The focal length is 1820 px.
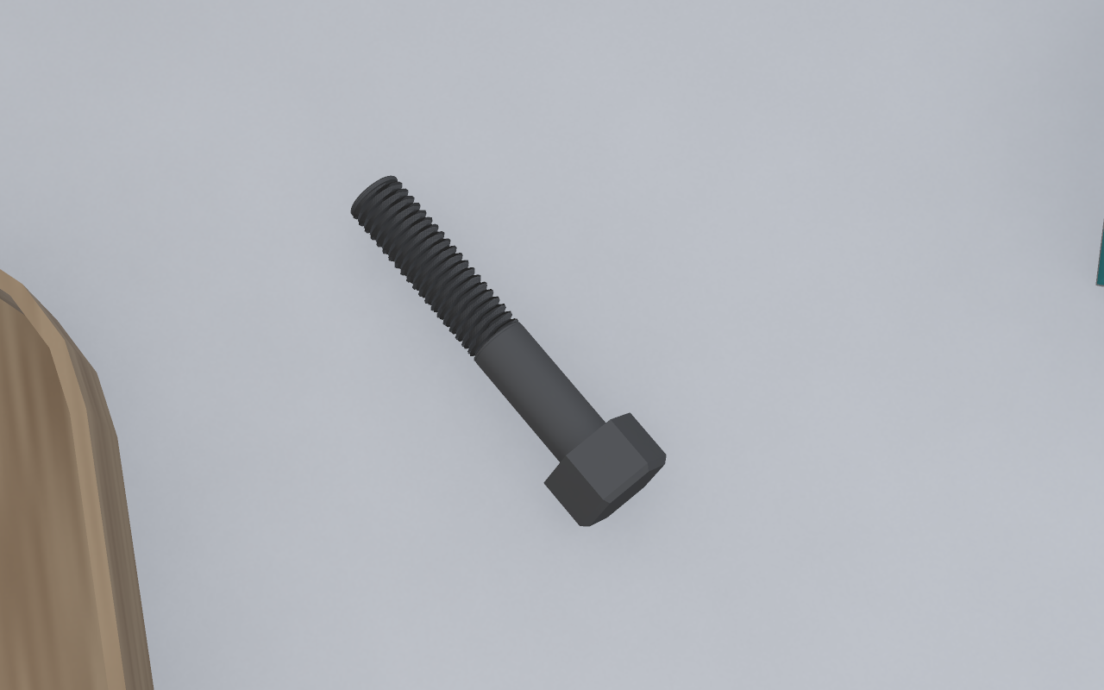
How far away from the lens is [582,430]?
0.940ft

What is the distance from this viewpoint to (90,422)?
0.280m

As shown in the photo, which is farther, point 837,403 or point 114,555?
point 837,403

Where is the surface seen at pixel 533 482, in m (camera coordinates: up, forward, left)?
(-0.022, 0.297, 0.003)

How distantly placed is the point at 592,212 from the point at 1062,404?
8.4 centimetres

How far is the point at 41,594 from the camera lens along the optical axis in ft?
0.949

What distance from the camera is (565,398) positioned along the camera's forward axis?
0.288 metres

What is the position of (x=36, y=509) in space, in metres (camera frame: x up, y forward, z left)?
(-0.026, 0.293, 0.083)

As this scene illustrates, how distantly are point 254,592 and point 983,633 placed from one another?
117 mm

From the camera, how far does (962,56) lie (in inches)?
12.46

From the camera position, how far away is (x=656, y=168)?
1.021 feet

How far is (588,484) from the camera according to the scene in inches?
11.08

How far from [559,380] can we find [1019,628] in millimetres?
83

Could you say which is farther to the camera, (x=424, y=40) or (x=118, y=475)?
(x=424, y=40)

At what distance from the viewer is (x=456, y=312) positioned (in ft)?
0.965

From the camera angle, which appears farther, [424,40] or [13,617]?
[424,40]

